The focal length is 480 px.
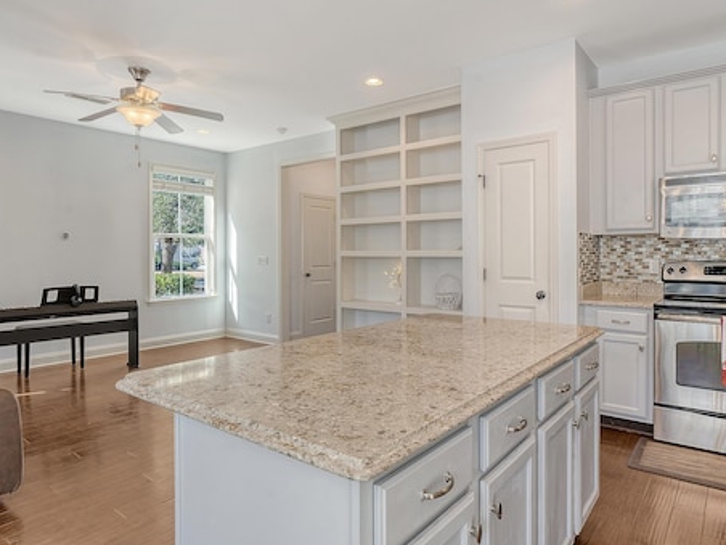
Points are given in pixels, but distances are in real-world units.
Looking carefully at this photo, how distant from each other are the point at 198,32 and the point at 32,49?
1.29 metres

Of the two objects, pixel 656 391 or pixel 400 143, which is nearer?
pixel 656 391

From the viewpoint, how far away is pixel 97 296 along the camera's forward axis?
214 inches

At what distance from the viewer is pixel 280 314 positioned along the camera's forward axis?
6364 millimetres

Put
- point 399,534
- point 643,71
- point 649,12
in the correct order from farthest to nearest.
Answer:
point 643,71 > point 649,12 > point 399,534

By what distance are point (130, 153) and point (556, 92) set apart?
202 inches

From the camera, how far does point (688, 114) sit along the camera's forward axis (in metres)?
3.14

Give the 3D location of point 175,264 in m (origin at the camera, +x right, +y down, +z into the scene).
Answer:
(-2.53, -0.12, 6.76)

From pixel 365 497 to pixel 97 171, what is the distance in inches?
241

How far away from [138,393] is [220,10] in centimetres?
254

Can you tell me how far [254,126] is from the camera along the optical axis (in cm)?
566

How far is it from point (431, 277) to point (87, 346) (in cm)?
414

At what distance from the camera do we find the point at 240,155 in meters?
6.97

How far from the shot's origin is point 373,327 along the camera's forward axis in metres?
2.36

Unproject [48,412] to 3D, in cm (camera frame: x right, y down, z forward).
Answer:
(-247, 110, 402)

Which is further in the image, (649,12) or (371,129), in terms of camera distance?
(371,129)

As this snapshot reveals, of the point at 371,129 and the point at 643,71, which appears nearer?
the point at 643,71

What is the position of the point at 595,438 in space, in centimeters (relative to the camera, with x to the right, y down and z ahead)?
(107, 76, 215)

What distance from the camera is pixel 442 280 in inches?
181

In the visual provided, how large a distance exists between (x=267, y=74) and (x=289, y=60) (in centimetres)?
39

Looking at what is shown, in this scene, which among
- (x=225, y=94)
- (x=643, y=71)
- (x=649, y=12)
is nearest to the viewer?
(x=649, y=12)

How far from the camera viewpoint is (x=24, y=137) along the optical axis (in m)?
5.38

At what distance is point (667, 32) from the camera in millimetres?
3083
